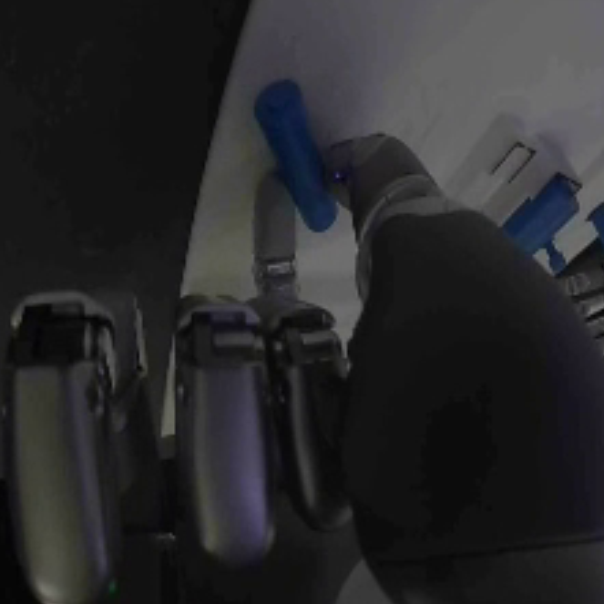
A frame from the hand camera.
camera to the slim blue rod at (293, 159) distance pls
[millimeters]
115 millimeters.
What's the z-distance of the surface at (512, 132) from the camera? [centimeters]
14.6 centimeters.
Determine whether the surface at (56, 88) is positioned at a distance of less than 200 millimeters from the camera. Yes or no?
Yes.
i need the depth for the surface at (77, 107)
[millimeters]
97 millimeters.
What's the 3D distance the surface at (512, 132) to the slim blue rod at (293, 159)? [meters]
0.109 meters.
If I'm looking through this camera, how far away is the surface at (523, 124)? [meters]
0.144 meters.
